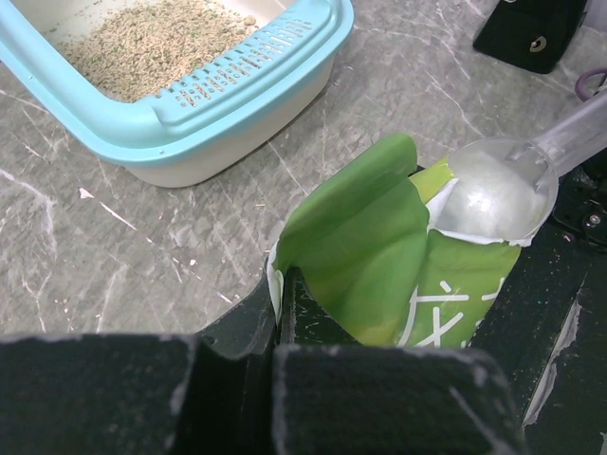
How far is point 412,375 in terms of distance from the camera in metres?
0.032

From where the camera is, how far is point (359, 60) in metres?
0.506

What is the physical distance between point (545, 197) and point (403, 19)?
462mm

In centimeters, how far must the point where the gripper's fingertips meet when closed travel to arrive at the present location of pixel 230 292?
22.5

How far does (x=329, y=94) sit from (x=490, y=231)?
0.345 meters

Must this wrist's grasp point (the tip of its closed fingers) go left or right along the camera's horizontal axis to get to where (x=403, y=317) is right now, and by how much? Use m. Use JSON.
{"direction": "right", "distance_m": 0.051}

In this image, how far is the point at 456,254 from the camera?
0.613 feet

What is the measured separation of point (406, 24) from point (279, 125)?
27.6 centimetres

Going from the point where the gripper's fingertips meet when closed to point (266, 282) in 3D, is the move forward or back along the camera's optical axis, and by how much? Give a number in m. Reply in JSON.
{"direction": "back", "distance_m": 0.029}

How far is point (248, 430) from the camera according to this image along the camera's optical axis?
61 mm

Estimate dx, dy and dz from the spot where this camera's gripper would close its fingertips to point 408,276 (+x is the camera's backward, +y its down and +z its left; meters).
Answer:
(-0.011, 0.002, -0.052)

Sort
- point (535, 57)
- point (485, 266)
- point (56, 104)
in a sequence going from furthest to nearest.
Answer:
point (535, 57)
point (56, 104)
point (485, 266)

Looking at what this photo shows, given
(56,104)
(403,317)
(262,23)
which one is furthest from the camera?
(262,23)

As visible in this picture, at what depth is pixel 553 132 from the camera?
0.640 feet

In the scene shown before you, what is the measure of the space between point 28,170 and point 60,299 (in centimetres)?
18.3

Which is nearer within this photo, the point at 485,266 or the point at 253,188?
the point at 485,266

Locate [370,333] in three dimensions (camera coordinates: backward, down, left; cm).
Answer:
(-15.9, 4.4, -2.9)

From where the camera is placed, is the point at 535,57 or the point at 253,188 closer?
the point at 253,188

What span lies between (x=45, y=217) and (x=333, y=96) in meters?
0.368

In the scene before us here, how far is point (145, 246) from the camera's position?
1.269ft

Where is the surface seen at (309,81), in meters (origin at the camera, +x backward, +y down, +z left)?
(-0.381, -0.153, -0.008)

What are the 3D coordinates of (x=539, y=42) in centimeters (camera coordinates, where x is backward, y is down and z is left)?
(-45.2, -23.1, -29.2)

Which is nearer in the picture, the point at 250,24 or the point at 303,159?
the point at 303,159

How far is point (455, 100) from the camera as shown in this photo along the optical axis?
465 millimetres

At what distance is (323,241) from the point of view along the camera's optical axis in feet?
0.452

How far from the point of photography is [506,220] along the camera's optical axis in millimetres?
187

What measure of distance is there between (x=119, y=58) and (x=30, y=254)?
29.0 cm
